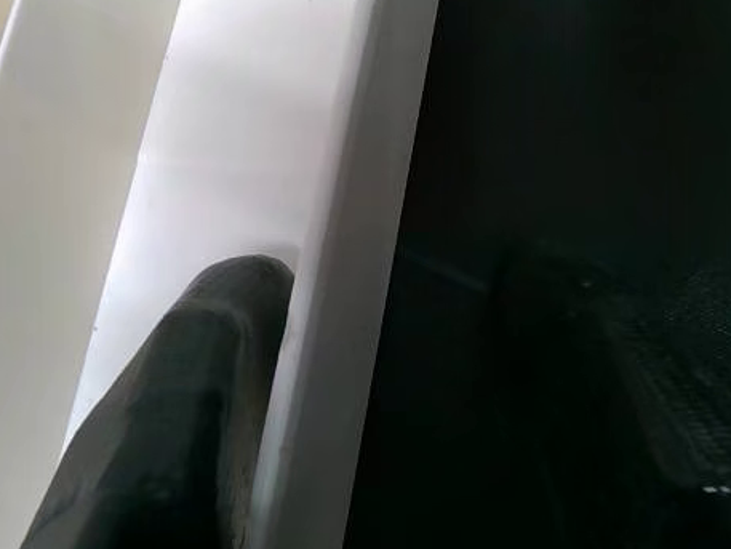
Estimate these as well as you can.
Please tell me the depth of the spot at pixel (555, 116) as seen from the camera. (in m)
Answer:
It's roughly 0.103m from the lens.
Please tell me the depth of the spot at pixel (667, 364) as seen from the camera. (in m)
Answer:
It's roughly 0.078m from the lens.
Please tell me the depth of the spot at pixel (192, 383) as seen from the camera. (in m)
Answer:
It's roughly 0.065m from the lens.
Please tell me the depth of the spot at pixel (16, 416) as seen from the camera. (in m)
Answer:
It's roughly 0.105m from the lens.
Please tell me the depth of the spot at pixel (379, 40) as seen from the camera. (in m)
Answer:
It's roughly 0.080m from the lens.
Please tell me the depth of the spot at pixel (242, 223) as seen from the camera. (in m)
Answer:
It's roughly 0.121m from the lens.
